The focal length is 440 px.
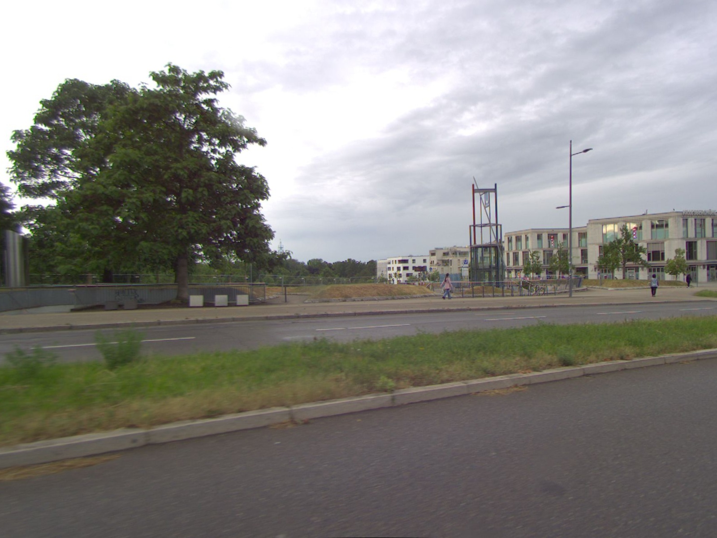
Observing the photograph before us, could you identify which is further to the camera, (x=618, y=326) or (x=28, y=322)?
(x=28, y=322)

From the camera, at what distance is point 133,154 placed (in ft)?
61.3

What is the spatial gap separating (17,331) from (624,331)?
1356cm

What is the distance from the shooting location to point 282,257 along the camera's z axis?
2346 cm

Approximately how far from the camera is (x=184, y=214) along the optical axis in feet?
62.3

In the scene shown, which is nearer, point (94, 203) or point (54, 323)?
point (54, 323)

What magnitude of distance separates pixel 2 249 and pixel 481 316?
1320 inches

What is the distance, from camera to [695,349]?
780 centimetres

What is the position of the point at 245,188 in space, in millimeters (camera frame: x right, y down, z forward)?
(-5138, -3547, 20456)

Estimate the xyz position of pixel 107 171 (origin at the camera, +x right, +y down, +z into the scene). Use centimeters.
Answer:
(-1073, -403, 1953)

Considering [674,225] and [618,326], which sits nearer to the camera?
[618,326]

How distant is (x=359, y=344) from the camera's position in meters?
7.52

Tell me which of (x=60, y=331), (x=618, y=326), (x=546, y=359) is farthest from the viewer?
(x=60, y=331)

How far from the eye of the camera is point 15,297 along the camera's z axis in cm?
2127

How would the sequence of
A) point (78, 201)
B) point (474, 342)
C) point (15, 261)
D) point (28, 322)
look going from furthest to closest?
point (15, 261)
point (78, 201)
point (28, 322)
point (474, 342)

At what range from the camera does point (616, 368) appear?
654 centimetres

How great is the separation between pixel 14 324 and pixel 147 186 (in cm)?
882

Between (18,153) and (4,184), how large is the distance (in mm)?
6059

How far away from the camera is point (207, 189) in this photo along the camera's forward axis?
65.7ft

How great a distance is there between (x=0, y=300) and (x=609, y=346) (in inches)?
918

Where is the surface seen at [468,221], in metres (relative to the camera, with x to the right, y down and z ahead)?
(12.57, -5.23, 49.96)

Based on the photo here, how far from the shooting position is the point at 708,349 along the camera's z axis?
7.99 m

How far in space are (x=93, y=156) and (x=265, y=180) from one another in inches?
305
